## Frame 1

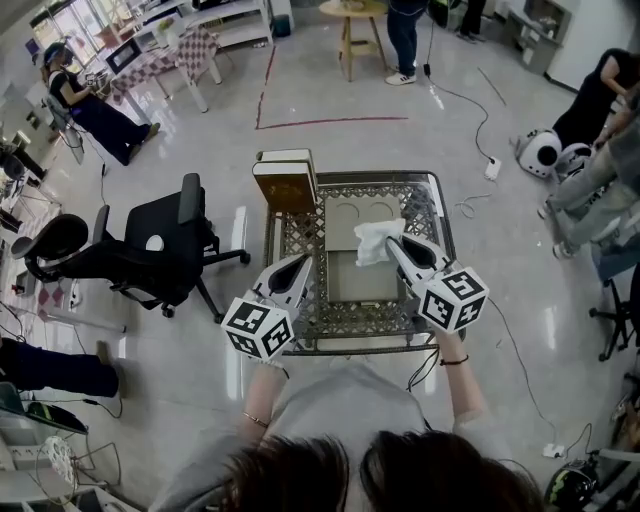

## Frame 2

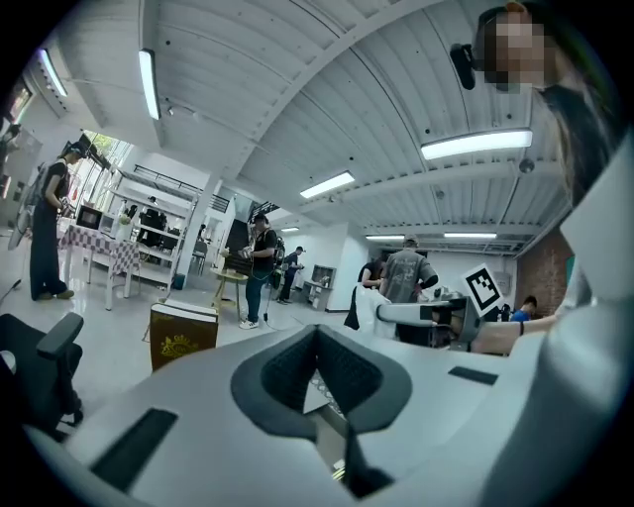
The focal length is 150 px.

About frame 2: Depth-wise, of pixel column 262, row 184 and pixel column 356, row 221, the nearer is pixel column 262, row 184.
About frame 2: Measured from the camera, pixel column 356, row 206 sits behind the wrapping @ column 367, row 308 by 333 cm.
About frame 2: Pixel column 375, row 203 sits 321 cm from the camera.
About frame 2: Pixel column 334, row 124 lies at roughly 156 cm from the camera.
